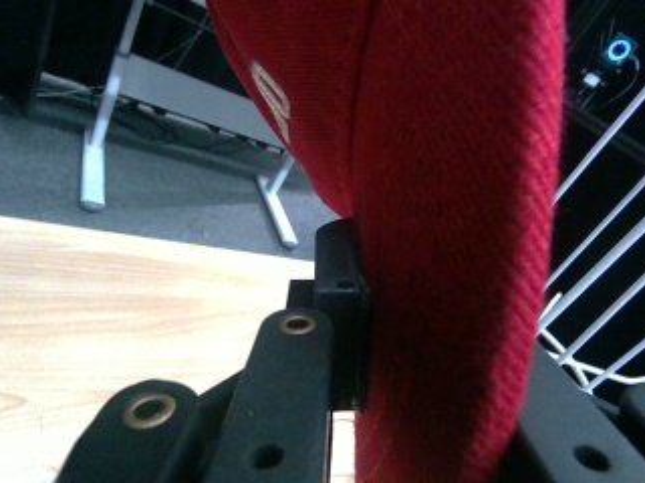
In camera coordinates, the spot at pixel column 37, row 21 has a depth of 119.5 cm.
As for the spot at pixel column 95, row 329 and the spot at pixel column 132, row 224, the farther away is the spot at pixel column 132, row 224.
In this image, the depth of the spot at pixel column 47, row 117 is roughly 153.4 cm.
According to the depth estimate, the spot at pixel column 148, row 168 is 161.8 cm from the camera.
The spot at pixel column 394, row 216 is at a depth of 7.2 cm.
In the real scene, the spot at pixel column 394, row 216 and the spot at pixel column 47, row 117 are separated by 181.0 cm, point to point.
